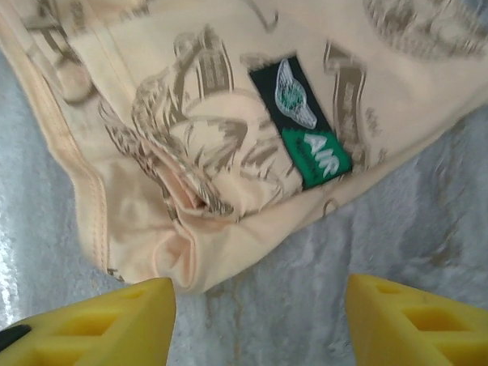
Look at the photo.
Relative to the TCP, is the small black-and-green rectangular label at <301, 123> off to the right?
A) Yes
B) No
A
Are the gripper and the stitched hem at <78, 180> aligned to within 0.04 meters?
A) No
B) Yes
A
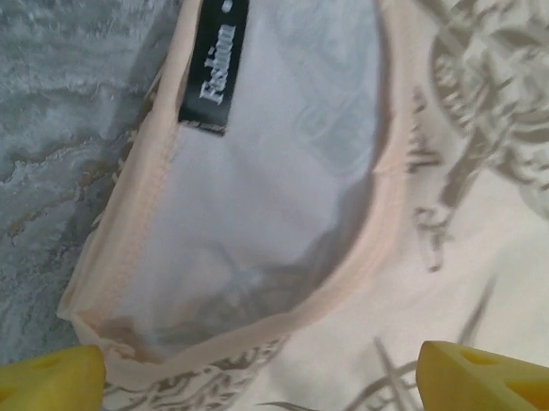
Relative to the TCP, is the open collar at <136, 253> off to the right?
A) No
B) Yes
A
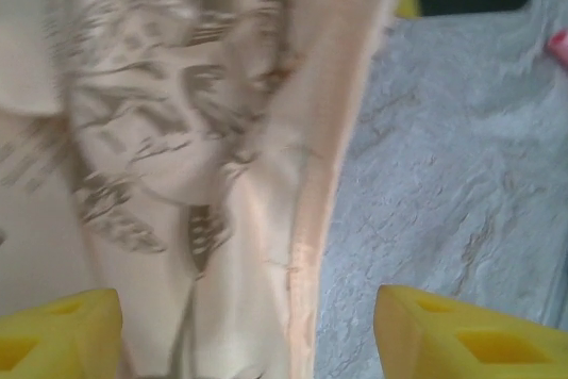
Relative to the TCP, is the t-shirt at <182, 132> off to the right?
A) Yes
B) No
B
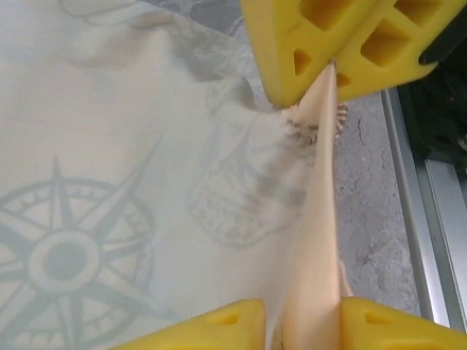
Relative to the TCP, is the cloth at <76, 186> off to the right?
A) Yes
B) No
B
